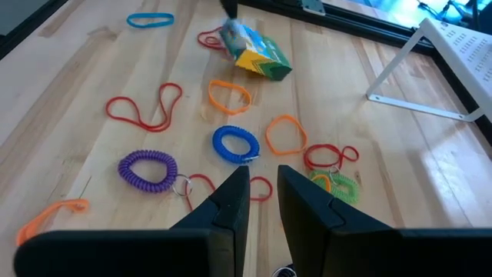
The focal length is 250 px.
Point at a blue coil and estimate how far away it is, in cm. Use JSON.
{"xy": [227, 130], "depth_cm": 30.0}
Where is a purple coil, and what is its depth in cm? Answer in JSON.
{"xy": [151, 155], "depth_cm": 25.8}
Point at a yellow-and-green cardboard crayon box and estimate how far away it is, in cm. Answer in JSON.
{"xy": [254, 49], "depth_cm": 32.3}
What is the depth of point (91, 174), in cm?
23.7
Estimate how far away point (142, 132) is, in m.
0.28
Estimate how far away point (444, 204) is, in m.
0.32
